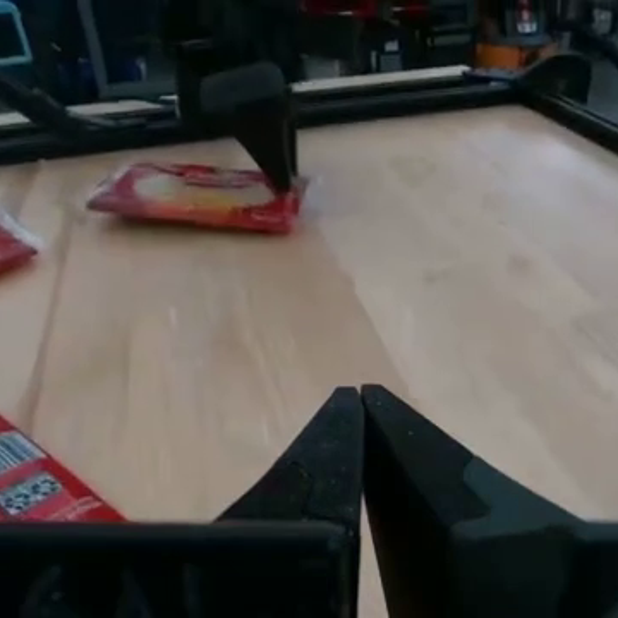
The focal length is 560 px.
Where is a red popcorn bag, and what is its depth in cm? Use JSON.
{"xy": [208, 196], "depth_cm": 44.2}
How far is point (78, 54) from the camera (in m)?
2.318
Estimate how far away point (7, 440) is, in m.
0.249
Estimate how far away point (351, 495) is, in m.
0.064
